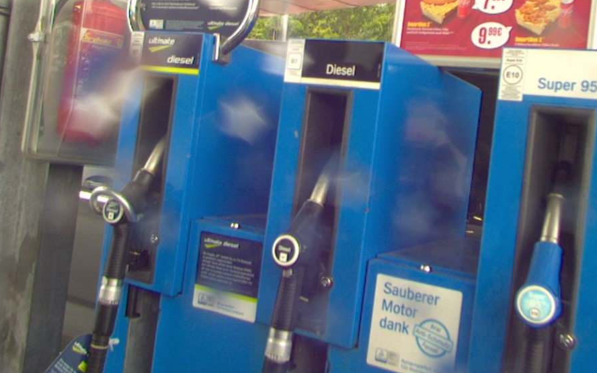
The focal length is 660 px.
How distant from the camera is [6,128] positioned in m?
1.95

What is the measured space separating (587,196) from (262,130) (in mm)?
1259

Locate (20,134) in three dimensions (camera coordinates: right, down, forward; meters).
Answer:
(-0.83, -0.15, 1.96)

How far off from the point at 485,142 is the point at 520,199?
0.60m

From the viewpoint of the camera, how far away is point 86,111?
1.73 m

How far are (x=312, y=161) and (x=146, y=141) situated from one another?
1.67ft

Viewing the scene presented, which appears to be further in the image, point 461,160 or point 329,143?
point 329,143

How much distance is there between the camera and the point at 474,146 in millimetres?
1568

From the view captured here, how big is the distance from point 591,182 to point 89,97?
163cm

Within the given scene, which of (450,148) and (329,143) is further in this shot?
(329,143)

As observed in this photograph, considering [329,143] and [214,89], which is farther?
[329,143]

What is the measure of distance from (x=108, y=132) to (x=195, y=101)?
0.60 metres

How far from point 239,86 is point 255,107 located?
168 mm

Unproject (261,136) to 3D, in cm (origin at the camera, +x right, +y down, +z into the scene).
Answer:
(-8, -11, 150)

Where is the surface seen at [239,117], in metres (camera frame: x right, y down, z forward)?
(-0.13, -0.15, 1.47)

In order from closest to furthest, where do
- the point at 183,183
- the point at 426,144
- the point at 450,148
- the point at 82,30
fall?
the point at 426,144, the point at 450,148, the point at 82,30, the point at 183,183

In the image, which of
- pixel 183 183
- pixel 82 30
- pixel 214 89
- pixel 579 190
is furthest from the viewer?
pixel 183 183

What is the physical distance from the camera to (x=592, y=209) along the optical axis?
2.23 meters

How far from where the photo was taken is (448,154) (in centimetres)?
149

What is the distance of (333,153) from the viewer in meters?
1.85

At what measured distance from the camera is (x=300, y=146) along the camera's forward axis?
1.64 m

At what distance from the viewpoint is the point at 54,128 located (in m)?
1.84

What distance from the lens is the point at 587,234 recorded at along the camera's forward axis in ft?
7.27
